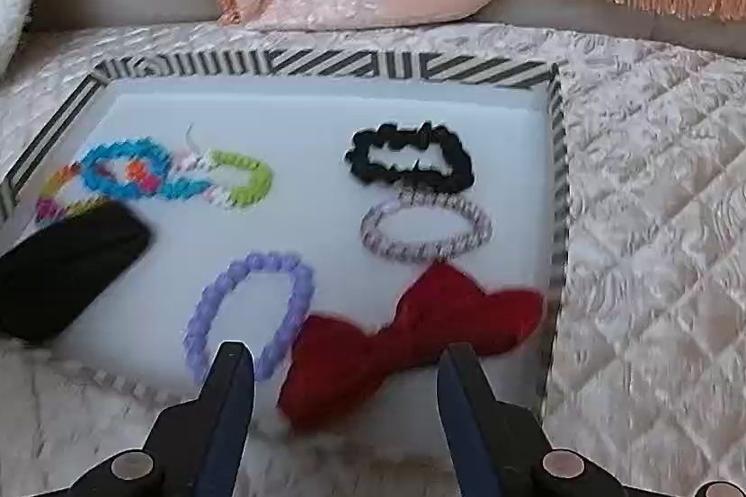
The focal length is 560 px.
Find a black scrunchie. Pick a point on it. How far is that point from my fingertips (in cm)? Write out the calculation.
Where the fingertips would meet: at (341, 372), depth ≈ 12.9 cm
Black scrunchie: at (368, 171), depth ≈ 30.1 cm
Forward = object depth - fingertip depth = 30.1 - 12.9 = 17.2 cm
Right of the fingertips ≈ 1.7 cm
Down from the fingertips ≈ -6.3 cm
Distance = √(forward² + right² + down²) = √(17.2² + 1.7² + (-6.3)²) = 18.4 cm
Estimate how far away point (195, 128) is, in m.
0.365
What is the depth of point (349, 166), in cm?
31.4
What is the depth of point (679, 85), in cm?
31.9
